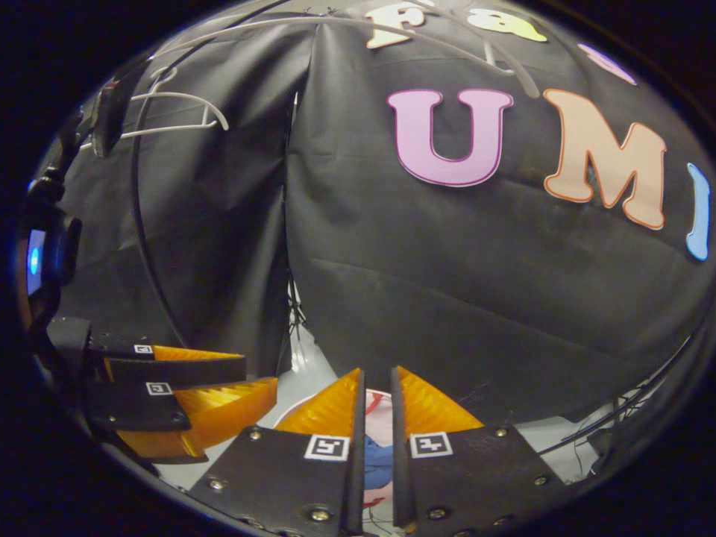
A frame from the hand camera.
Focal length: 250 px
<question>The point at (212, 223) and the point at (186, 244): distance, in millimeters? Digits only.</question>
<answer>96</answer>
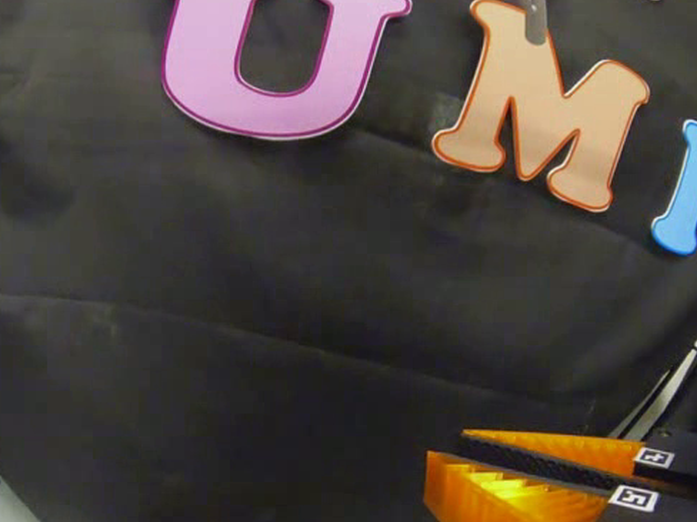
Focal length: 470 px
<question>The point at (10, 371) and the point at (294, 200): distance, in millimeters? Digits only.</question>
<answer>479</answer>
